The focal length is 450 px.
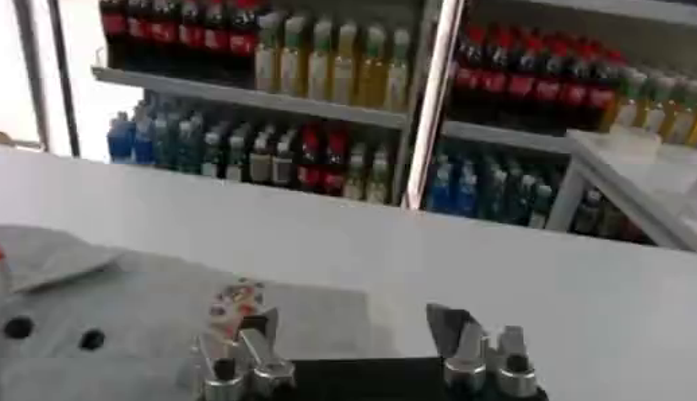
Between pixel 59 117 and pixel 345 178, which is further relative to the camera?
pixel 59 117

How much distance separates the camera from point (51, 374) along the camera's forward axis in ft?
0.778

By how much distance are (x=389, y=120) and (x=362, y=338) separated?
96.4 cm

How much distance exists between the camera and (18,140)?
2110mm

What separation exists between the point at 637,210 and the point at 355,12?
1.064 meters

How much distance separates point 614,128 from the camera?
0.966 meters

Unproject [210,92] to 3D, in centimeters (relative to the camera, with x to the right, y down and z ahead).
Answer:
(-37.9, -29.5, 123.4)

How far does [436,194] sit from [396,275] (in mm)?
916

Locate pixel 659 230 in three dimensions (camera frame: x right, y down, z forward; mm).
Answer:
(489, 48, 694)

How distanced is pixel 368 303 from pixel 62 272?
220 millimetres

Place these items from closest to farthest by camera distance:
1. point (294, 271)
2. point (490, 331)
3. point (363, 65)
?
point (490, 331) < point (294, 271) < point (363, 65)

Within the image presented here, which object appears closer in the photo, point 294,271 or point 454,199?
point 294,271

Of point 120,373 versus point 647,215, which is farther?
point 647,215

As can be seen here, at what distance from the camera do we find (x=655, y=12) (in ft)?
3.616

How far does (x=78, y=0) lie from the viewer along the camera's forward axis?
183.2 cm

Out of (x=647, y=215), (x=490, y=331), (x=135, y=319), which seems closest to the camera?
(x=135, y=319)

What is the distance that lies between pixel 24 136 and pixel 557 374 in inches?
98.63

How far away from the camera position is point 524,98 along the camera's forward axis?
1211 millimetres

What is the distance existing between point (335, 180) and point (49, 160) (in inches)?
33.68

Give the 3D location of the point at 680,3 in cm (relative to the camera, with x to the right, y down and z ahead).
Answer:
(80.3, -47.6, 110.1)

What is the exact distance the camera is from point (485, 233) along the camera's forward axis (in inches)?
19.88

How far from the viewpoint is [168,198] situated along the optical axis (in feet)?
1.566

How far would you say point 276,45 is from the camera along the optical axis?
3.991ft
